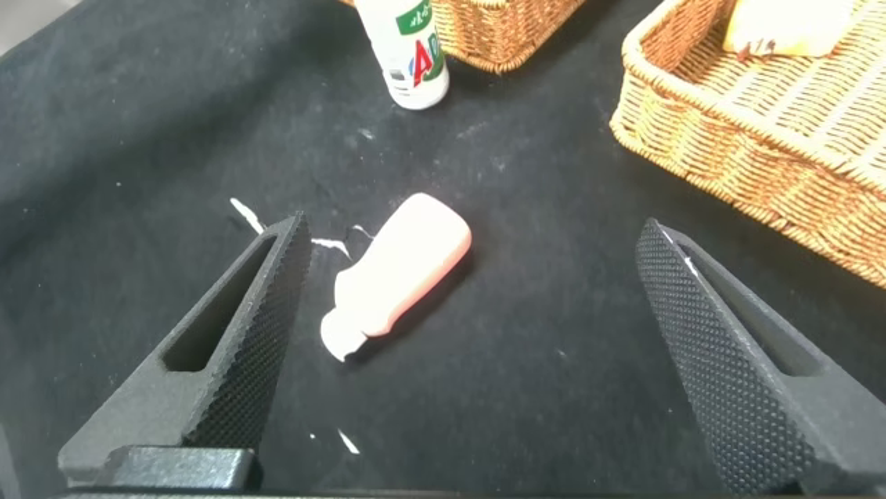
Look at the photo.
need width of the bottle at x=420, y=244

4.5cm

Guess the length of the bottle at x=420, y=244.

11.6cm

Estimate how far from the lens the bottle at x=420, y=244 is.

28.8cm

